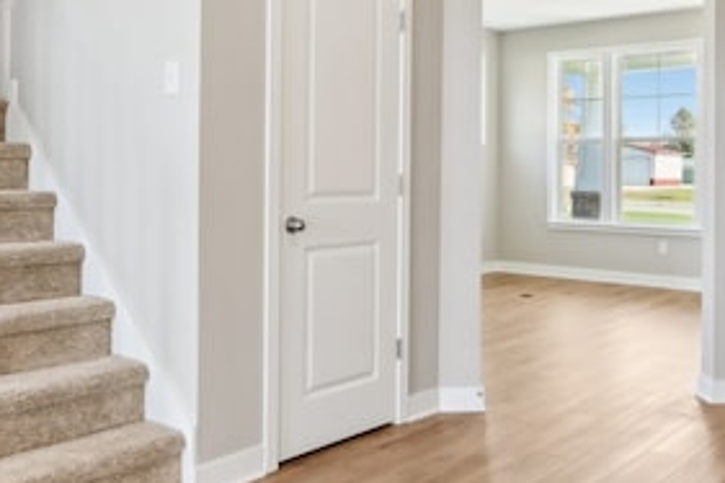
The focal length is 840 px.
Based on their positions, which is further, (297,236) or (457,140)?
(457,140)

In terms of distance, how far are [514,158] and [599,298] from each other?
2197 mm

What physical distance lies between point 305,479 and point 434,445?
0.61 metres

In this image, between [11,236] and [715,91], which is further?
[715,91]

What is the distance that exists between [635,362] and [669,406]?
2.97 ft

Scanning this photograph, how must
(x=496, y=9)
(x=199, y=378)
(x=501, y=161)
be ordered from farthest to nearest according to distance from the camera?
(x=501, y=161), (x=496, y=9), (x=199, y=378)

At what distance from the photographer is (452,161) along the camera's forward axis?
3.94 metres

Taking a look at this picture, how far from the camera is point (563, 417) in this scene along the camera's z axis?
153 inches

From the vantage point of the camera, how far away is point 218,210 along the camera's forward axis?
118 inches

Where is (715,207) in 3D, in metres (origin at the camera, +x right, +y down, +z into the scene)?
(1.77, -0.17, 4.08)

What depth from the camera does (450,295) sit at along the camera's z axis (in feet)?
13.0

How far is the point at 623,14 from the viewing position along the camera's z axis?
25.6 feet

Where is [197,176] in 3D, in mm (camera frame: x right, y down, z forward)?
(-556, -227, 2923)

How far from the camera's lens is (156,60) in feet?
10.0

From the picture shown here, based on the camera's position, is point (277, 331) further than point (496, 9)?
No

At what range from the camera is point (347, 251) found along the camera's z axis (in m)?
3.52

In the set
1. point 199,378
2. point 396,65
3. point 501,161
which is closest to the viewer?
point 199,378

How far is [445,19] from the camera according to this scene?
390 cm

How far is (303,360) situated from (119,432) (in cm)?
73

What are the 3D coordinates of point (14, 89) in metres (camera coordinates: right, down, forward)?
(-1.54, -0.69, 3.84)

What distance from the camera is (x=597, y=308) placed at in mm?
6787

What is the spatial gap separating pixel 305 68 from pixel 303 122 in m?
0.21

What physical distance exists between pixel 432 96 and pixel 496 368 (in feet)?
5.90
